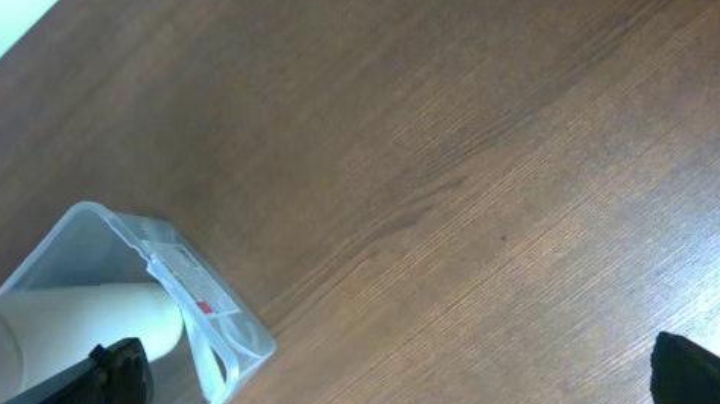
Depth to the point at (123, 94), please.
about 49.7 centimeters

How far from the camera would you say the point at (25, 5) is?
about 50.9 centimeters

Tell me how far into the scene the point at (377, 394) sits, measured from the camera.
about 41.4 centimeters

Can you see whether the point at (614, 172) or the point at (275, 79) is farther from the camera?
the point at (275, 79)

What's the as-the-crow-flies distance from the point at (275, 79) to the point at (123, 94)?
about 16.1 centimeters

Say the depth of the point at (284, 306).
about 43.9 centimeters

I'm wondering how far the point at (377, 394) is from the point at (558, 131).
about 26.3 centimeters

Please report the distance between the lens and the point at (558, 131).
about 39.3 centimeters

